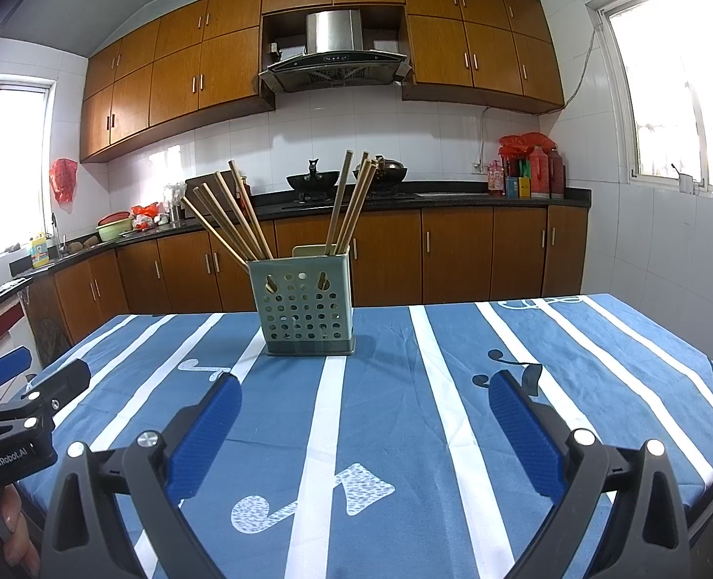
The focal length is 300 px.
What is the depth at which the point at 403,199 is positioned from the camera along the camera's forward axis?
1524 mm

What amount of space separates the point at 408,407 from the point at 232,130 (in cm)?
216.0

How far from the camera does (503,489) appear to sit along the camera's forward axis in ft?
0.591

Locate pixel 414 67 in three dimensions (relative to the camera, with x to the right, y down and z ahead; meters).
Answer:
(0.325, -1.300, 1.375)

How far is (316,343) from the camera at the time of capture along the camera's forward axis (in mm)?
405

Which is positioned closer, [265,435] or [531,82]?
[265,435]

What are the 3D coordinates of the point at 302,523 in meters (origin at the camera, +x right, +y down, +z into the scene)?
(-0.043, 0.174, 0.172)

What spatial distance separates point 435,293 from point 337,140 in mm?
1190

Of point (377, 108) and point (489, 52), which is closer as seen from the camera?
point (489, 52)

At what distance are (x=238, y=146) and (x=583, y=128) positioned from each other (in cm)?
234.7

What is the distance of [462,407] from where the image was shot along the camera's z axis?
28.5cm

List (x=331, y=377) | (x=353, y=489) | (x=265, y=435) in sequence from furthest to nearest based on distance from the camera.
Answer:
(x=331, y=377), (x=265, y=435), (x=353, y=489)

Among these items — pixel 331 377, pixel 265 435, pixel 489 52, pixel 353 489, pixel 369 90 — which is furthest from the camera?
pixel 369 90

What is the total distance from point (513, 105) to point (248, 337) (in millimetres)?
2226

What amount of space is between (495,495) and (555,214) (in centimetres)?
178.4

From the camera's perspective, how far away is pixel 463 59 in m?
1.342

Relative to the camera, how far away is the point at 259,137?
181.1 cm

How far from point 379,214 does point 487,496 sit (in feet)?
4.578

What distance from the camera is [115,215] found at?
1656 mm

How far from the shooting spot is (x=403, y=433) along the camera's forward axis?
0.855 feet

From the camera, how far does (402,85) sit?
1.664 metres

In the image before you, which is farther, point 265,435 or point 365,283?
point 365,283

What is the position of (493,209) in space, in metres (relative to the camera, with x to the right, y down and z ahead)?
(0.739, -0.434, 1.461)
